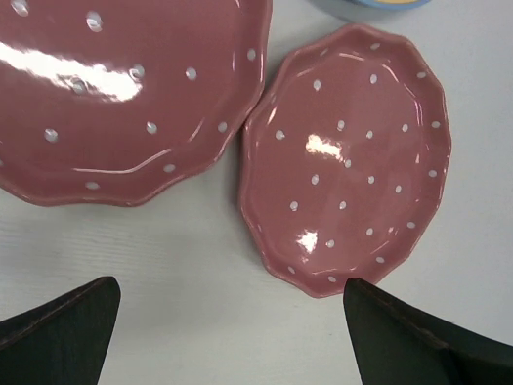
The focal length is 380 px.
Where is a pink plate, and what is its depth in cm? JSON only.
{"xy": [348, 139], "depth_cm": 28.3}
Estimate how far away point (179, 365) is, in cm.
27.9
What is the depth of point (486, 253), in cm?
41.6
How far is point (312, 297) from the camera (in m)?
0.290
